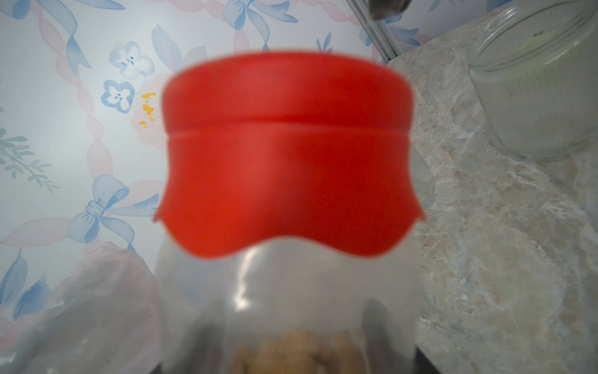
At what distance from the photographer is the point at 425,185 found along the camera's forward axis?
304 mm

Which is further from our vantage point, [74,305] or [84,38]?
[84,38]

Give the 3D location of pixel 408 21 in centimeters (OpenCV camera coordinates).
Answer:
(31.0, -43.1, 57.1)

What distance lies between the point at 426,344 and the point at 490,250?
112 mm

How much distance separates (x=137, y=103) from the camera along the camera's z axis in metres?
0.450

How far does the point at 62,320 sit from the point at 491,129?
0.443 meters

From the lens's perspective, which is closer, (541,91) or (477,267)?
(541,91)

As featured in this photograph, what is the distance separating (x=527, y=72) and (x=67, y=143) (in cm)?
68.7

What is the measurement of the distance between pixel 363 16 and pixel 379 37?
0.072 metres

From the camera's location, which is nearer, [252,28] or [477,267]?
[477,267]

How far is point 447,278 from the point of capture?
0.231 meters

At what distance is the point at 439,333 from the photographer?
211 millimetres

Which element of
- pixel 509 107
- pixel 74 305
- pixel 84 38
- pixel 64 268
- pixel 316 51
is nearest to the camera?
pixel 74 305

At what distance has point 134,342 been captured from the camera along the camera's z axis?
0.123 meters

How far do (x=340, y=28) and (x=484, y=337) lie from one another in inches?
27.20

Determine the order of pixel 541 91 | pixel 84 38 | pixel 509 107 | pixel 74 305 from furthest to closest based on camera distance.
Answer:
pixel 84 38
pixel 509 107
pixel 541 91
pixel 74 305

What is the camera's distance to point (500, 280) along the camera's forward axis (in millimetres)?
198

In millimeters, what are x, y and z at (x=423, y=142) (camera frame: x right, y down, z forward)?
(220, -77, 358)

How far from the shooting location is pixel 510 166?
242mm

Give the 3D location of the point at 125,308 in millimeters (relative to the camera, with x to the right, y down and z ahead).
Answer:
(-105, 68, 129)

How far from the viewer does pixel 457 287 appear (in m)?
0.220

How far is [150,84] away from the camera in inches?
17.87

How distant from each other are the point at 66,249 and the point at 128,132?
0.260 meters
